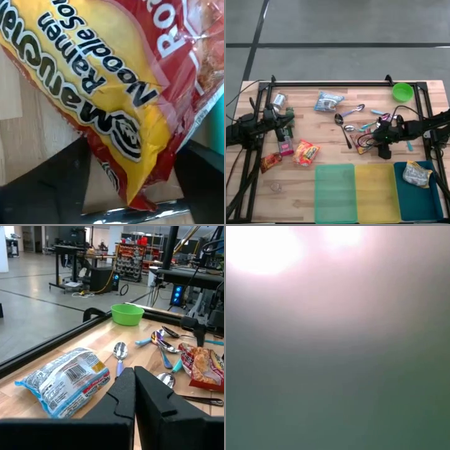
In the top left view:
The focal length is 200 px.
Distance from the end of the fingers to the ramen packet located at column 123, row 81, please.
Approx. 52 mm
